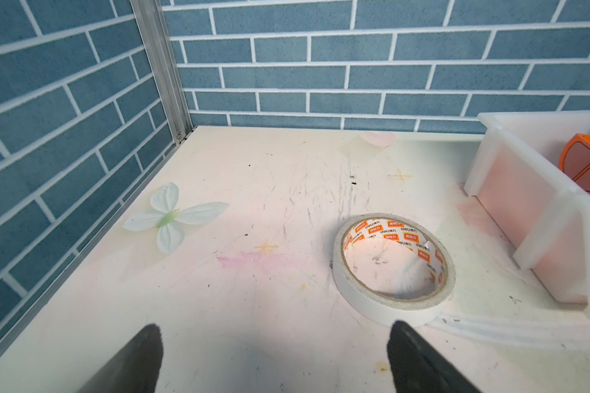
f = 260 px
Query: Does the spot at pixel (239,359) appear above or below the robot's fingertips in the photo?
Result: Below.
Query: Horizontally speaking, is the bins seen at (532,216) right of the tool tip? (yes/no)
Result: Yes.
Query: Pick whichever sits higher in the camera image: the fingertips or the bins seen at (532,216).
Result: The bins seen at (532,216).
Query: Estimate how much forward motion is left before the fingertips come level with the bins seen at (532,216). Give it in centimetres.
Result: 12.2 cm.
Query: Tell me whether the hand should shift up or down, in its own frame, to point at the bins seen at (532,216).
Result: Down.
